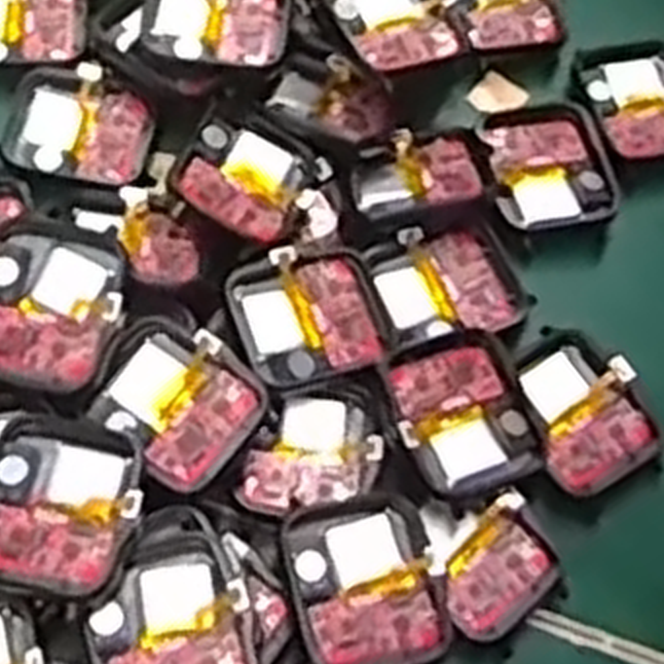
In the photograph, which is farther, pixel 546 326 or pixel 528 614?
pixel 546 326

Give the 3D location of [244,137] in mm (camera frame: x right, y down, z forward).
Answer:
(-25, -56, 366)

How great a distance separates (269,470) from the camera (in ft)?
1.09

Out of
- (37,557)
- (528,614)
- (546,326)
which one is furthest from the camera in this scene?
(546,326)

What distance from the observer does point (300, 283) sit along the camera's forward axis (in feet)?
1.15

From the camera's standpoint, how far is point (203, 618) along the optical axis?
0.30m

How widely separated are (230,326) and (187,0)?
0.343ft

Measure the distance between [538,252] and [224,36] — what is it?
4.37 inches

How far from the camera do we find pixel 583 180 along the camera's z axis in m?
0.39

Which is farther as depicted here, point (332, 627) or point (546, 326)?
point (546, 326)

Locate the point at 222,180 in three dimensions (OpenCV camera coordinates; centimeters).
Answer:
(-3.1, -4.2, 35.4)

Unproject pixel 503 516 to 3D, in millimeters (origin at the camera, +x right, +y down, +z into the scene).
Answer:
(44, 48, 341)

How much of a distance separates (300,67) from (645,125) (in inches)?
4.21

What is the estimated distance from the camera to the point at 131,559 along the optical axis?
0.30 metres

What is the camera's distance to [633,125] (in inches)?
15.75

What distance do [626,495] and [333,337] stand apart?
0.292 feet

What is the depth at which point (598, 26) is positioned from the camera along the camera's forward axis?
0.42m

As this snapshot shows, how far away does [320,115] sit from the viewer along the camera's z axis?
1.245ft

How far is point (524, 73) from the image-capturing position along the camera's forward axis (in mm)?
412

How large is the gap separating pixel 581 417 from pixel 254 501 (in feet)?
0.31

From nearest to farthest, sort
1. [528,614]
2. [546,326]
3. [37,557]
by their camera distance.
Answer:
[37,557], [528,614], [546,326]

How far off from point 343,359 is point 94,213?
3.13 inches

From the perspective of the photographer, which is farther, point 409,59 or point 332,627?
point 409,59
